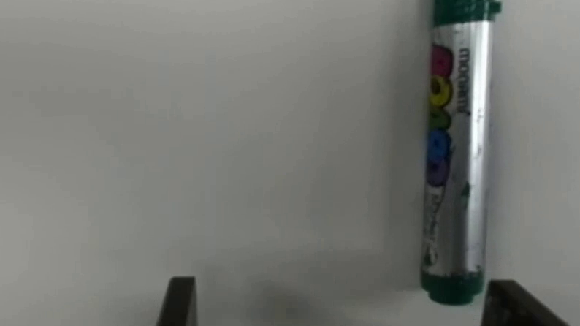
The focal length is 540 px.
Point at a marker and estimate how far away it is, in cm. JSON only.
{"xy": [459, 151], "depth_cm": 16.0}
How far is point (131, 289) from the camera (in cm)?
19.7
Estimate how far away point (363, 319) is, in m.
0.194
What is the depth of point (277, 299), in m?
0.194
